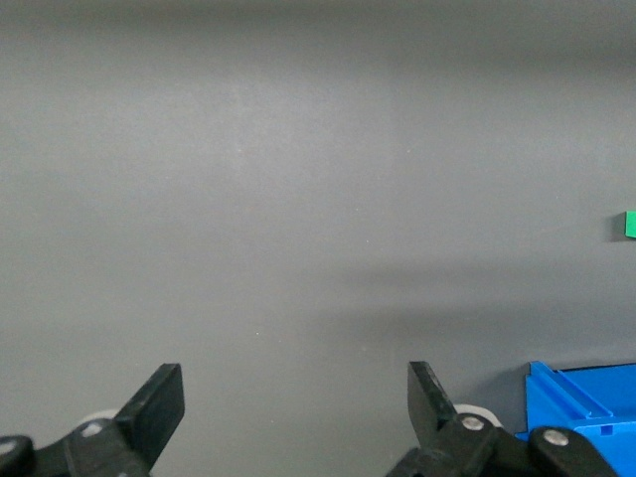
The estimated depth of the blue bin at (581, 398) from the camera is 48.1 centimetres.
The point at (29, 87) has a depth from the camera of 52.2 centimetres.
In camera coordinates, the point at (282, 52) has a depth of 51.3 centimetres.
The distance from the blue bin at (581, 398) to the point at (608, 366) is 13.7 centimetres.
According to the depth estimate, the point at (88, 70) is 51.8 centimetres from the camera.
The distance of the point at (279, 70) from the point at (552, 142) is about 38.6 centimetres.
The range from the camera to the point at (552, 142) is 52.7 centimetres.
